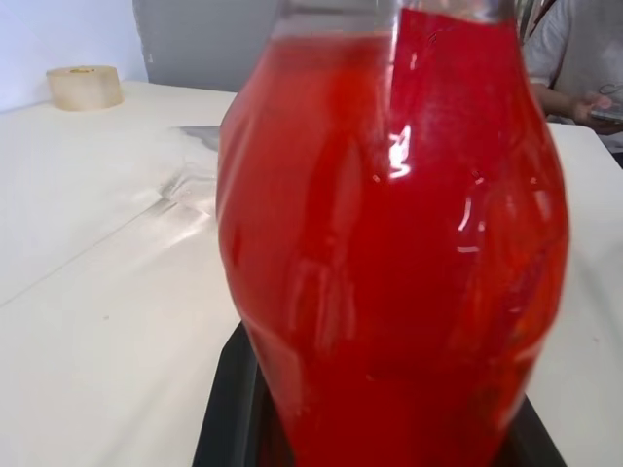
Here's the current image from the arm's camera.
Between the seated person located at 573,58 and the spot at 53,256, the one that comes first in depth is the spot at 53,256.
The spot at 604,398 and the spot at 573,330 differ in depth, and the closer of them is the spot at 604,398.
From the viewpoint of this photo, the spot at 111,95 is 55.9 centimetres away.
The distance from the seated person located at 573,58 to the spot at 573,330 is 99.6 centimetres.
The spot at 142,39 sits 71.0 centimetres from the camera.
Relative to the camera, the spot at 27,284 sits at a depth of 22.5 centimetres.
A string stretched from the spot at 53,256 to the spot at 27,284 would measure 2.7 centimetres.
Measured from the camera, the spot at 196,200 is 29.0 centimetres away.
